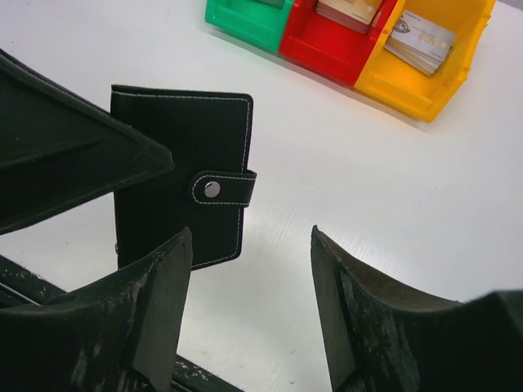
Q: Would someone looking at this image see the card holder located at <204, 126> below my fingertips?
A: No.
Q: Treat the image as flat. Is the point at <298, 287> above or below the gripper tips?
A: Below.
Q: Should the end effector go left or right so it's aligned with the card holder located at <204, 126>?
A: Left.
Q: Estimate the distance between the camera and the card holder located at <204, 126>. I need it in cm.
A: 17 cm.
